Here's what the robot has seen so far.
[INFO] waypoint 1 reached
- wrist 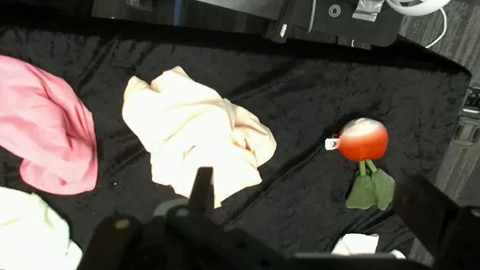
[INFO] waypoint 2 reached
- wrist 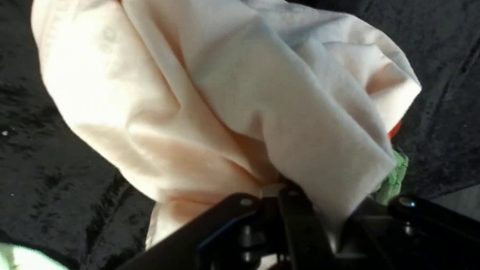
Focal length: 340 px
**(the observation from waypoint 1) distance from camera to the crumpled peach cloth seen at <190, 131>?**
Approximately 538 mm

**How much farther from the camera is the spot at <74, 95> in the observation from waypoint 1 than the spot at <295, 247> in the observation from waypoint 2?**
467 mm

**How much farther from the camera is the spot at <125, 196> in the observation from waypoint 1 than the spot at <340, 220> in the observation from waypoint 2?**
522 mm

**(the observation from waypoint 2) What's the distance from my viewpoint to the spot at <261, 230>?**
Approximately 121 mm

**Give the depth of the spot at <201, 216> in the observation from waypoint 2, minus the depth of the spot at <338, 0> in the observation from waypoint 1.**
-417 mm

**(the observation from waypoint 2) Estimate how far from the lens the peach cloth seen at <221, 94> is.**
Approximately 140 mm

